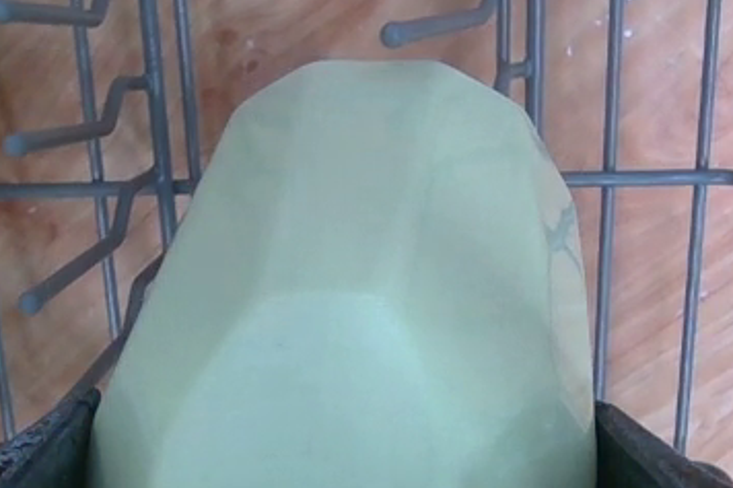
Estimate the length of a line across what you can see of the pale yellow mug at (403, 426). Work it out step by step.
True span ≈ 6.8 cm
Endpoints: (100, 404), (597, 441)
Span in pixels = √((597 - 100)² + (441 - 404)²) = 498 px
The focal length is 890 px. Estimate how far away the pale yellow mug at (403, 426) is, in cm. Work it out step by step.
Depth = focal length × true span / span in pixels = 890 × 6.8 / 498 = 12.2 cm
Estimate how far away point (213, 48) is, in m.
0.278
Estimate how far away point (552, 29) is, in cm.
27.1
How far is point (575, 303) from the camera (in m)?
0.139
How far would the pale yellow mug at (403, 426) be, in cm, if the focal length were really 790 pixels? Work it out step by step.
Depth = focal length × true span / span in pixels = 790 × 6.8 / 498 = 10.8 cm
